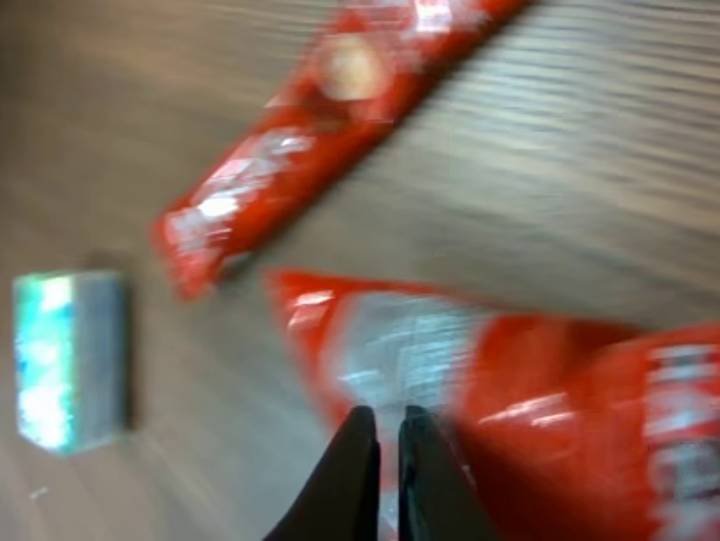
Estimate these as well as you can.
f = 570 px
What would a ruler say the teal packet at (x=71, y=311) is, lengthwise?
3 in
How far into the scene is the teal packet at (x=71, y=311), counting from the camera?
9 in
